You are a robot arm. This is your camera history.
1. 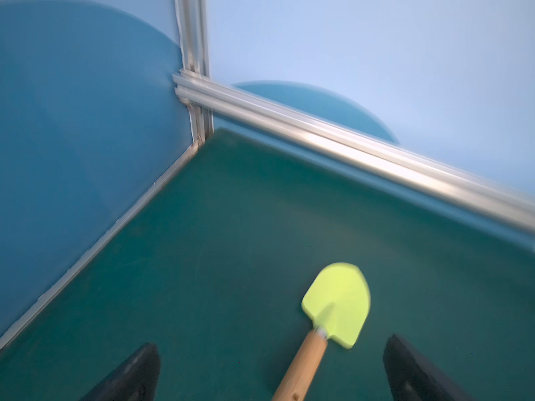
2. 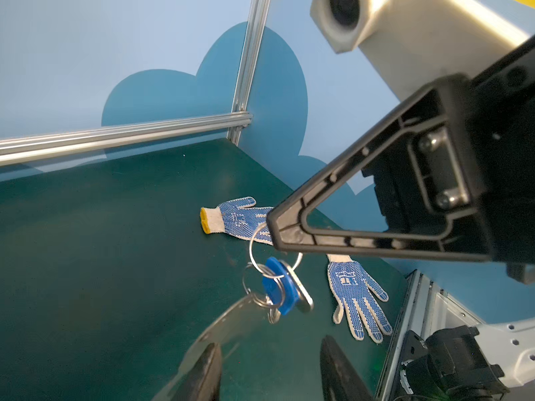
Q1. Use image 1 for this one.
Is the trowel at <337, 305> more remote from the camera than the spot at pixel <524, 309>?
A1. No.

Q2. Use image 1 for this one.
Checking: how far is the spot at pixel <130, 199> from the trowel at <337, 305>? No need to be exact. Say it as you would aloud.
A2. Thirty-two centimetres.

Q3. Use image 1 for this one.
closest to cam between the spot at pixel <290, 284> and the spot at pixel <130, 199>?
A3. The spot at pixel <290, 284>.

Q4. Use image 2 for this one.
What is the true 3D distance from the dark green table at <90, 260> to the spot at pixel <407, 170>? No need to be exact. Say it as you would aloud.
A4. Forty-six centimetres.

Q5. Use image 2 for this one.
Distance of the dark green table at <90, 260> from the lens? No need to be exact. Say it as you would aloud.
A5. Thirty-six centimetres.

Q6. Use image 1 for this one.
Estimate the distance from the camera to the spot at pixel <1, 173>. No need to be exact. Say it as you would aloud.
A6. Twenty centimetres.

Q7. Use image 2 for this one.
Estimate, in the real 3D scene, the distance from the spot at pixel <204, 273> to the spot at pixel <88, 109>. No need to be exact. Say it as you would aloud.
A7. Forty centimetres.

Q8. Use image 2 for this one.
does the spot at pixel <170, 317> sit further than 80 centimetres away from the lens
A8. No.

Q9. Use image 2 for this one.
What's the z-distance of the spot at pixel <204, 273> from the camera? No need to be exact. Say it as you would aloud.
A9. Forty-one centimetres.

